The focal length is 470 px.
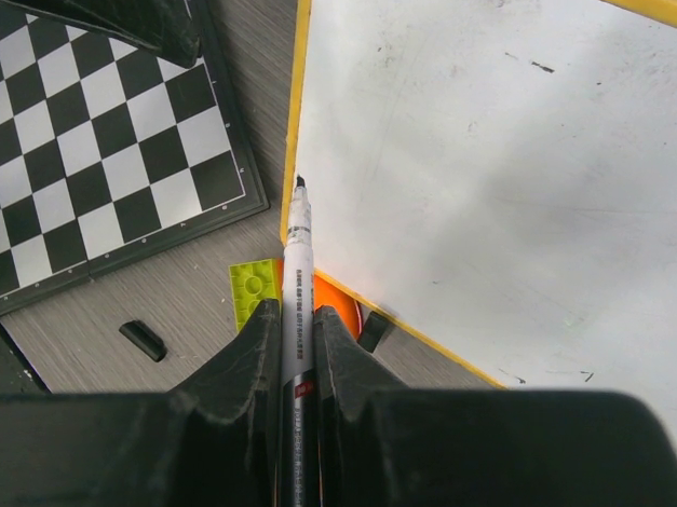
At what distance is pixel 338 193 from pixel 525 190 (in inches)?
3.68

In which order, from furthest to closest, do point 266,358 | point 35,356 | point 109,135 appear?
1. point 35,356
2. point 109,135
3. point 266,358

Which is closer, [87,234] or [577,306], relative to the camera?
[577,306]

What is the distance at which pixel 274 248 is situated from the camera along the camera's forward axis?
0.343 metres

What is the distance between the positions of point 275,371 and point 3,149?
402 millimetres

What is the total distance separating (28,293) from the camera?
1.204ft

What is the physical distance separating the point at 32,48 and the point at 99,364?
0.272m

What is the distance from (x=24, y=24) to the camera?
380 millimetres

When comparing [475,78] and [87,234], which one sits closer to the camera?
[475,78]

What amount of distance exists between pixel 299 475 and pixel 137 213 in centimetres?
30.0

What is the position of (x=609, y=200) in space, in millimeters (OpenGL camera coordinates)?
(95, 19, -170)

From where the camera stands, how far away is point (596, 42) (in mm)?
140

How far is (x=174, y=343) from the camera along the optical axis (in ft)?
1.174

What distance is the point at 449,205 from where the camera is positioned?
0.210m

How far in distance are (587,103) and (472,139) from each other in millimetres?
41

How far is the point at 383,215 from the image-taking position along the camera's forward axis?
9.30 inches

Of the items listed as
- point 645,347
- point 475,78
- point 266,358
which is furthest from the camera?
point 645,347

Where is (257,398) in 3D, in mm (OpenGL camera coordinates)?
(-14, -24, -77)

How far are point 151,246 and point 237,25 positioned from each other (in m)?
0.183

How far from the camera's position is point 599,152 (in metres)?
0.161

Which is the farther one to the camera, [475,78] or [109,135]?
[109,135]

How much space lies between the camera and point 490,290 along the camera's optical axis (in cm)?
23.2

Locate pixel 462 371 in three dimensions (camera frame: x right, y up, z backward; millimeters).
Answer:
(81, -78, -310)
